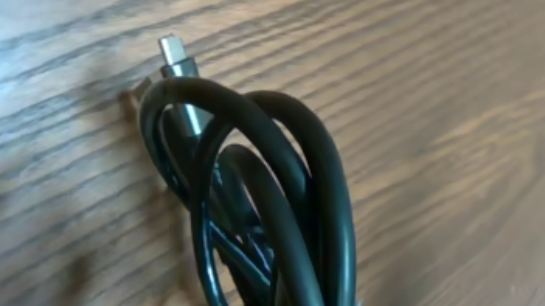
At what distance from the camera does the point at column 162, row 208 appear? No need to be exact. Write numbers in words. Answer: One hundred eighty-one millimetres.
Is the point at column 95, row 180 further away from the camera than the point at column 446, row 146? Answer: Nope.
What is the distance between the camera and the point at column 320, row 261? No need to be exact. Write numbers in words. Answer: Eighty-two millimetres.
